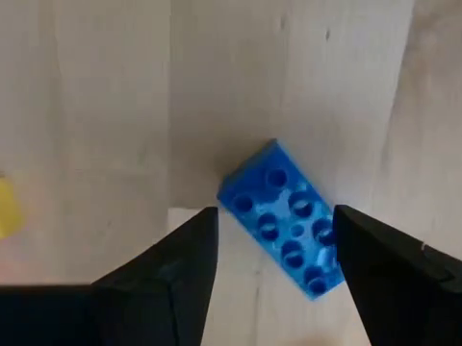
1. Relative to where the hand is now, is the blue brick at pixel (295, 243) left or right? Reply in plain English.
The blue brick at pixel (295, 243) is positioned to the gripper's right.
2. So how far away from us is the blue brick at pixel (295, 243) in this picture? Reply in plain English.
The distance from the camera to the blue brick at pixel (295, 243) is 5.0 inches.
3. How much do I need to move up or down, in my own frame, to center the gripper on the blue brick at pixel (295, 243)? Reply in plain English.
The up/down move of the end effector in its own frame that lines it up with the blue brick at pixel (295, 243) is 0.6 inches down.
